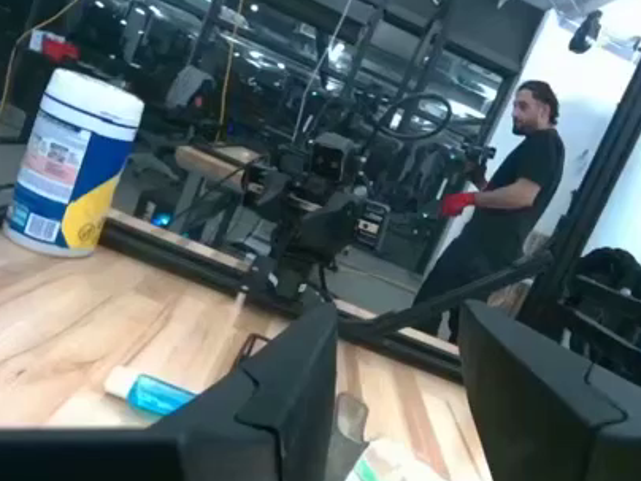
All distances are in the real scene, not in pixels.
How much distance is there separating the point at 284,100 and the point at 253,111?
0.983 feet

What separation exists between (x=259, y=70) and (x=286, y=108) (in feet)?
1.313

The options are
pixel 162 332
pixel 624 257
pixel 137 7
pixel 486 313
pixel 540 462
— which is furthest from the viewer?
pixel 137 7

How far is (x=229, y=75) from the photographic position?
4.543 m

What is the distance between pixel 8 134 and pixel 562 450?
5052mm

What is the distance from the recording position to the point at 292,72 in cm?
458.1

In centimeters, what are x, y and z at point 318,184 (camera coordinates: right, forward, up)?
(-0.2, 62.6, 6.8)

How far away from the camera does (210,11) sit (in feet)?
14.627

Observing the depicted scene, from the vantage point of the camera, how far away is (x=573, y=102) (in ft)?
14.981

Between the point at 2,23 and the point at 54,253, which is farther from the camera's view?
the point at 2,23

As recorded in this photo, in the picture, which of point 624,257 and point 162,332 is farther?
point 624,257

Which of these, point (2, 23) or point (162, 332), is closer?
point (162, 332)

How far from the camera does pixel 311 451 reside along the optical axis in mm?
78

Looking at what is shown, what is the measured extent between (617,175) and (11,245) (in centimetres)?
80.0

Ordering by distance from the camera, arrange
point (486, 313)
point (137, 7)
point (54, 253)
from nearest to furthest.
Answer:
point (486, 313) < point (54, 253) < point (137, 7)

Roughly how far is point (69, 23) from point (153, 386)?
483.2 cm

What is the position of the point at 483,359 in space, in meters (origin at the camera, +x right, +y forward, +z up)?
(0.029, 0.090, -0.021)

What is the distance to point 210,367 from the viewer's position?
21.41 inches

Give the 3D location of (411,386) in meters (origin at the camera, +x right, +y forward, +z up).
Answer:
(0.126, 0.699, -0.199)

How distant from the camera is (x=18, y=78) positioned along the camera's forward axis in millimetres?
4394

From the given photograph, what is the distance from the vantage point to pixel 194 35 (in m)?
4.486

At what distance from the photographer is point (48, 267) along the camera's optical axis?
0.614m

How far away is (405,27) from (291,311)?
14.788 ft
